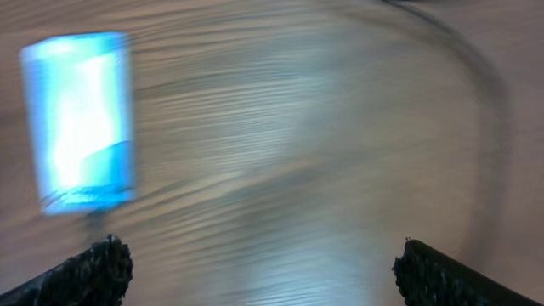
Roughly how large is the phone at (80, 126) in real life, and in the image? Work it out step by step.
True size ≈ 16.3 cm
Endpoints: (72, 35), (88, 210)
Apparent size = √((88 - 72)² + (210 - 35)²) = 176 px
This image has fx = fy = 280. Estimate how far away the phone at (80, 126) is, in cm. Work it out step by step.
Depth = focal length · true size / apparent size = 280 · 16.3 / 176 = 25.9 cm
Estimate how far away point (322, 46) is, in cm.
24.3
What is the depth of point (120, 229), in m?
0.258
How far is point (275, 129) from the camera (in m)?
0.248
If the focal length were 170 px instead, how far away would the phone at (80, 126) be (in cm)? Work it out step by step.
Depth = focal length · true size / apparent size = 170 · 16.3 / 176 = 15.7 cm
